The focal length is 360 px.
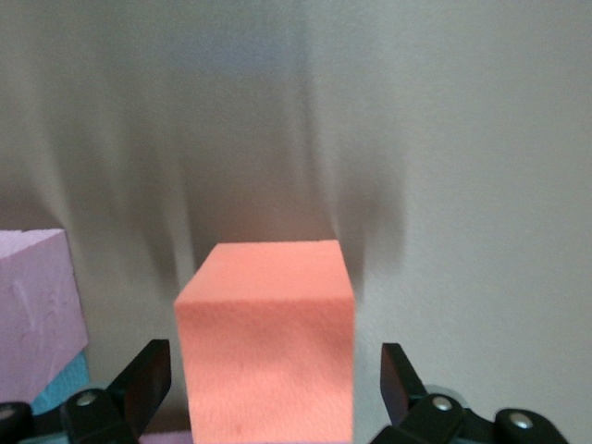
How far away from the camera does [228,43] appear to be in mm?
151

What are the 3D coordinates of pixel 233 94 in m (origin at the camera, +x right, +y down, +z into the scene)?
(-0.029, -0.058, 0.157)

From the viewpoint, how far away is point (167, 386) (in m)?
0.149

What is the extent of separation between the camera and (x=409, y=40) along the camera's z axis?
15.1 cm

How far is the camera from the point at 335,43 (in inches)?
5.96

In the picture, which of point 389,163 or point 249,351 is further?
point 389,163

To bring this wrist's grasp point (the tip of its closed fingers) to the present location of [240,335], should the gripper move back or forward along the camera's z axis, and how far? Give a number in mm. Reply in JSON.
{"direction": "back", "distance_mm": 48}

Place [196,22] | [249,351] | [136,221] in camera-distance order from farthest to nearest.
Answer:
[136,221], [196,22], [249,351]

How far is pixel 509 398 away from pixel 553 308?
2.24 inches

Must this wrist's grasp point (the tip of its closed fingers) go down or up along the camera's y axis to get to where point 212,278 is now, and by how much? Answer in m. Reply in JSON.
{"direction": "up", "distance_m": 0.043}

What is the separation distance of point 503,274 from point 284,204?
11.5cm

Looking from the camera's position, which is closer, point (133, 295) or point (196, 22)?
point (196, 22)

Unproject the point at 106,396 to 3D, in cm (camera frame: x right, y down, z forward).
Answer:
(-5.8, 5.1, 10.7)

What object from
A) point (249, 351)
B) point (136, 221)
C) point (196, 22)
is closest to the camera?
point (249, 351)

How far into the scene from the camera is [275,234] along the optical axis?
0.568 ft

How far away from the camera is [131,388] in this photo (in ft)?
0.381

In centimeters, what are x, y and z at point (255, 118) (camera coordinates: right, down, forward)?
(-1.9, -4.8, 15.9)

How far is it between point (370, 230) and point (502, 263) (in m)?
0.069

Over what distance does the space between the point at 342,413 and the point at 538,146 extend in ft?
0.473

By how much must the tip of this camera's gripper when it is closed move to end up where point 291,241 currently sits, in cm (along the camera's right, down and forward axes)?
(0.7, -5.5, 1.0)

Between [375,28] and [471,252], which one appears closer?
[375,28]

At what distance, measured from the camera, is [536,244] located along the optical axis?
17.5 cm

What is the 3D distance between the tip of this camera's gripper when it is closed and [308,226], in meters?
0.064

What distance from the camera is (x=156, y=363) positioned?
0.136 m

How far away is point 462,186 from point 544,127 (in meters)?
0.043

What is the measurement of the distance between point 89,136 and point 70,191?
0.028m

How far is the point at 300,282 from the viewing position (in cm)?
12.6
